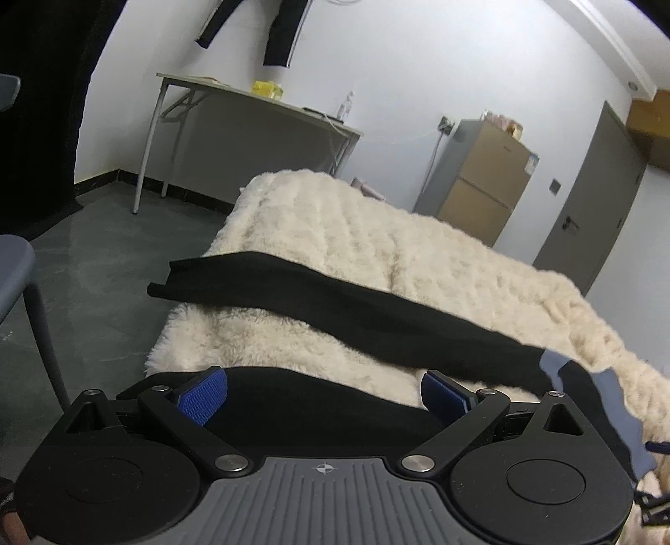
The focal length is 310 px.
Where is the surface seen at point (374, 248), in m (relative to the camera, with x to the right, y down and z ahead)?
(0.091, -0.092, 0.550)

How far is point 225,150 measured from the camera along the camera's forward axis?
1545mm

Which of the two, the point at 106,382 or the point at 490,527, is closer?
the point at 490,527

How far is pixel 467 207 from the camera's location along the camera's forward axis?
134.2 centimetres

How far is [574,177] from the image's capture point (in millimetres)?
1551

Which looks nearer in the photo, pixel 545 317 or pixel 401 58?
pixel 545 317

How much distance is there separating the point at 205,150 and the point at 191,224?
45.5 cm

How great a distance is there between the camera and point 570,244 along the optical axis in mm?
1755

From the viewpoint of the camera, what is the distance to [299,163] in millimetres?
1596

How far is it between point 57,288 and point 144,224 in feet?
2.047

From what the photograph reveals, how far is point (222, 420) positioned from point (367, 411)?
103 millimetres

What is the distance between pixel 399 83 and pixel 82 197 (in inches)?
72.12

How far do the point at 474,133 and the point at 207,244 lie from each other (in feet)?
4.506

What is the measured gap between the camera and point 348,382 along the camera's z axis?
24.4 cm

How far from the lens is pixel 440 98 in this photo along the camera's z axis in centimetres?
139.6

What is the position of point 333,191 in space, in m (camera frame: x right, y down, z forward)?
(0.028, -0.292, 0.818)

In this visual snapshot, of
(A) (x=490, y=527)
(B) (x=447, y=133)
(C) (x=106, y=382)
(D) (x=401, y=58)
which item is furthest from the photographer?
(B) (x=447, y=133)

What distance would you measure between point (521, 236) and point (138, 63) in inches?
102.77

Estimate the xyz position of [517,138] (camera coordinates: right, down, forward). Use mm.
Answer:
(952, -790, 1179)

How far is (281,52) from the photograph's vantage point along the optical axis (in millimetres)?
1213

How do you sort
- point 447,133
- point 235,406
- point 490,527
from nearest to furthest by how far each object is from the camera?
1. point 490,527
2. point 235,406
3. point 447,133

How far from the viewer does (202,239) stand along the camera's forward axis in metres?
1.398

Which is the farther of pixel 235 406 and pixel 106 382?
pixel 106 382
